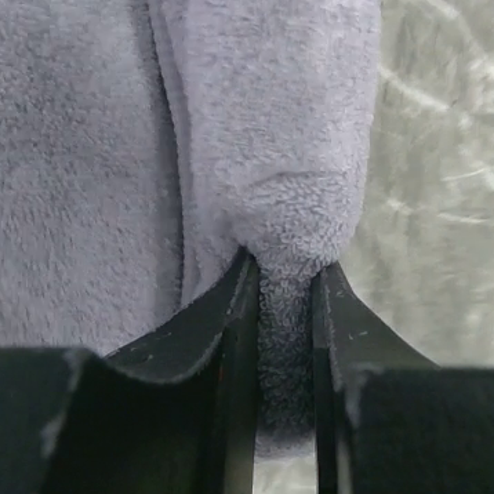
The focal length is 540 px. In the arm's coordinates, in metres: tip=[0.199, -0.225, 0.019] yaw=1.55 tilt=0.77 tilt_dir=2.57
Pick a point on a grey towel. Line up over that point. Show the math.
Grey towel: at (267, 14)
Spot straight below the gripper: (271, 244)
Error right in the picture ≈ -0.008 m
Error up in the picture ≈ 0.064 m
Picture right, in the arm's axes = (cos(yaw), sin(yaw)) = (cos(1.55), sin(1.55)) = (0.021, 1.000)
Picture up, in the arm's axes = (-sin(yaw), cos(yaw)) = (-1.000, 0.021)
Move = error right × picture right + error up × picture up = -0.008 × (0.021, 1.000) + 0.064 × (-1.000, 0.021) = (-0.064, -0.007) m
Goal = tip + move = (0.199, -0.225) + (-0.064, -0.007) = (0.135, -0.232) m
Length of the move = √((-0.064)² + (-0.007)²) = 0.064 m
Lined up already (within 0.02 m)? 0.064 ≥ 0.02, so no
